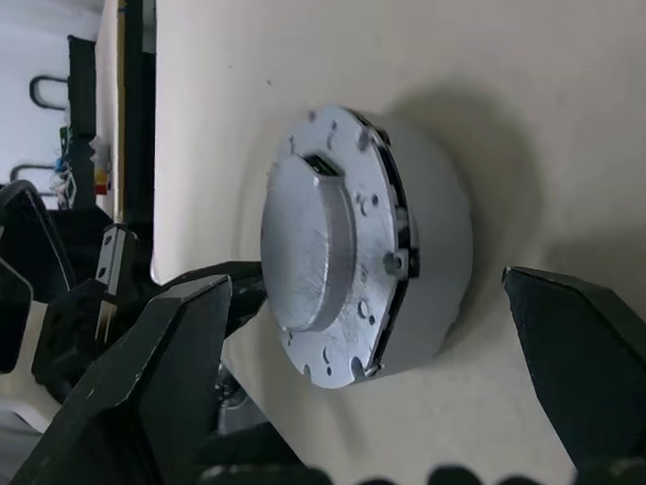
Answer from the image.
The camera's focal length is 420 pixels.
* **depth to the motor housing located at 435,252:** 10.5 cm
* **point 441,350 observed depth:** 12.8 cm
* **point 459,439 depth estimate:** 12.4 cm
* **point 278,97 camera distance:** 23.2 cm
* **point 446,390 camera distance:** 12.8 cm
